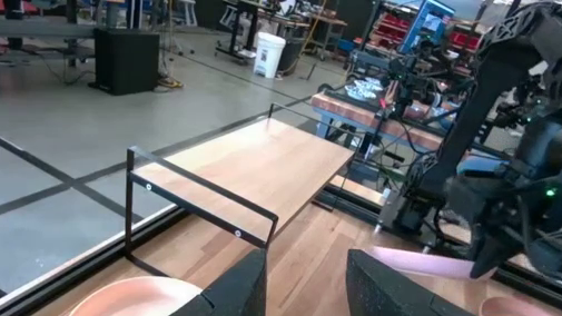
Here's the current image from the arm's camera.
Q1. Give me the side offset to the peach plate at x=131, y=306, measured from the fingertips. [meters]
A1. left: 0.197 meters

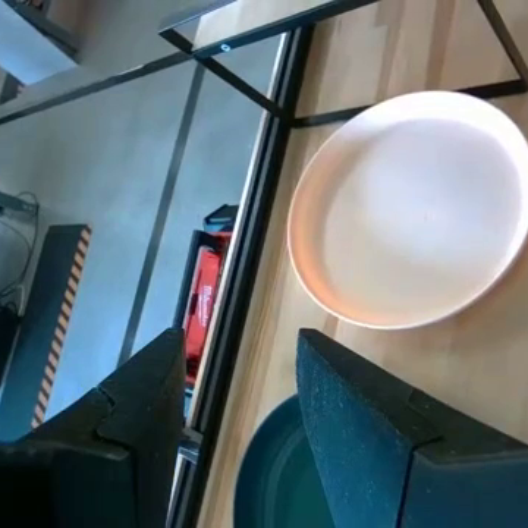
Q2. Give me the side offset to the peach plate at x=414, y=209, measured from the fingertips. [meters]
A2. right: 0.152 meters

